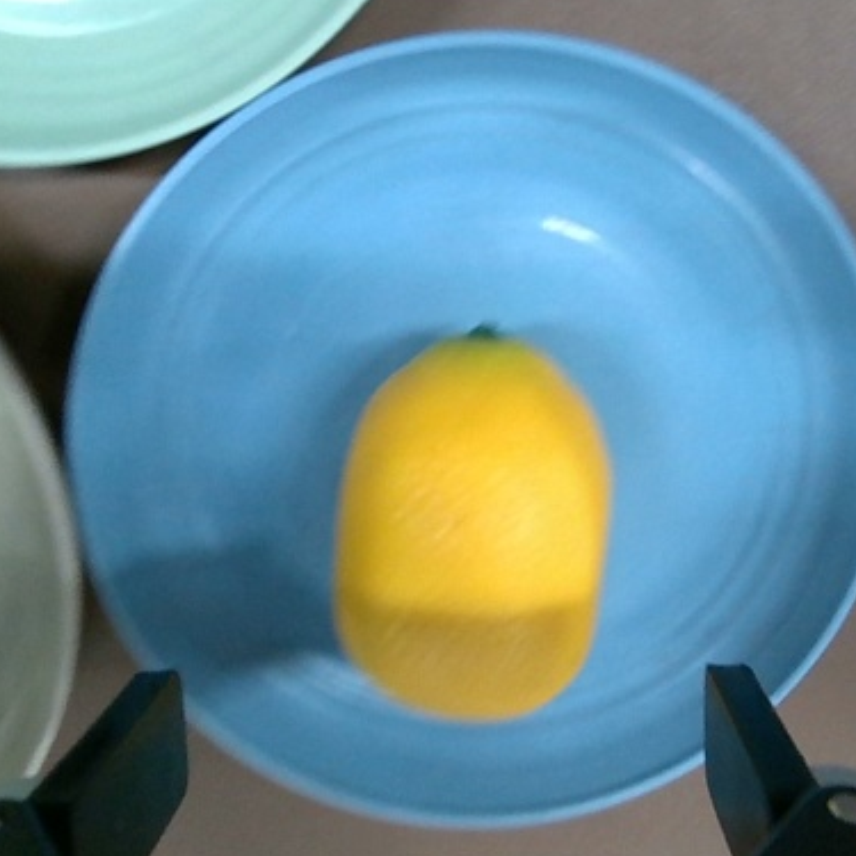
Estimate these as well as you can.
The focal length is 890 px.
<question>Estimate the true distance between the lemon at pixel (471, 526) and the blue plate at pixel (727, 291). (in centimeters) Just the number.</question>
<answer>9.3</answer>
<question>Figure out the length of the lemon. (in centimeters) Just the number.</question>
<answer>8.3</answer>
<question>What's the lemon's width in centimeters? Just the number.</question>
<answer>5.8</answer>
